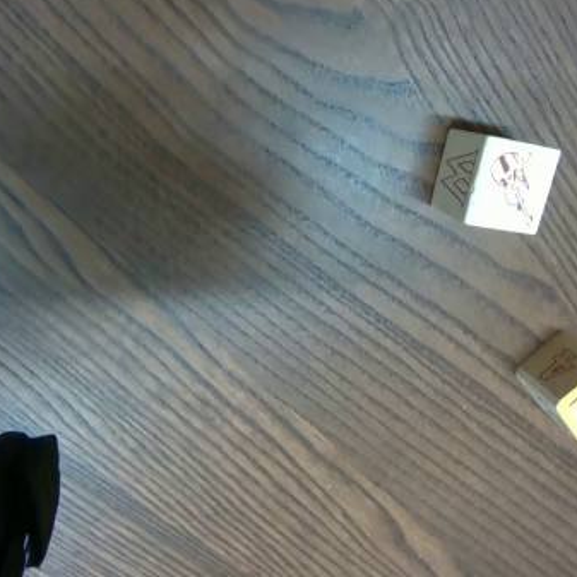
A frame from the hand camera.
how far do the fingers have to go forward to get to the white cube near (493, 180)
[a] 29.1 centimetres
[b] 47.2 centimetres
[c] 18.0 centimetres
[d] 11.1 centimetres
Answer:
[d]
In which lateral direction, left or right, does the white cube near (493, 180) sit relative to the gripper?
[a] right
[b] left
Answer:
[a]
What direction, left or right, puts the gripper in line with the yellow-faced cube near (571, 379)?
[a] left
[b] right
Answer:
[b]
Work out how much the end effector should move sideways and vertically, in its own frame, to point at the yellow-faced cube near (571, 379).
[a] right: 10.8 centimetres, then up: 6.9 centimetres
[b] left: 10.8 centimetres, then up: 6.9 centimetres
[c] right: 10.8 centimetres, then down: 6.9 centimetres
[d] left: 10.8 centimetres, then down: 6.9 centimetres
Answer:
[c]
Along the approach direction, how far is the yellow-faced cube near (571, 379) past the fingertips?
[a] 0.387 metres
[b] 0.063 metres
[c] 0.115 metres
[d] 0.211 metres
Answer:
[c]
